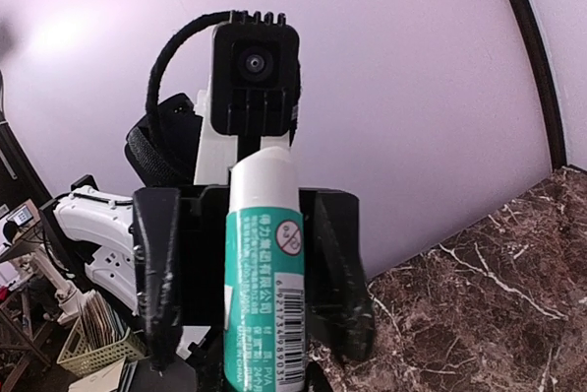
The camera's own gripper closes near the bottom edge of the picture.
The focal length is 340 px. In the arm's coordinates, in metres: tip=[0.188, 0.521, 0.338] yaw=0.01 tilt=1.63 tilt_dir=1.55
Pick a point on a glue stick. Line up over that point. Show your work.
Glue stick: at (264, 289)
Where the gripper would land: (264, 376)
Gap right in the picture ≈ 0.014 m
Gap up in the picture ≈ 0.004 m
Picture right, in the arm's axes = (cos(yaw), sin(yaw)) = (cos(0.01), sin(0.01)) = (1.000, 0.010)
Picture up, in the arm's axes = (-sin(yaw), cos(yaw)) = (-0.010, 1.000)
Move = gap right × picture right + gap up × picture up = 0.014 × (1.000, 0.010) + 0.004 × (-0.010, 1.000) = (0.014, 0.004) m
Goal = tip + move = (0.188, 0.521) + (0.014, 0.004) = (0.202, 0.525) m
Distance to move = √(0.014² + 0.004²) = 0.015 m
Lined up before the move (within 0.02 m)? 0.015 < 0.02, so yes
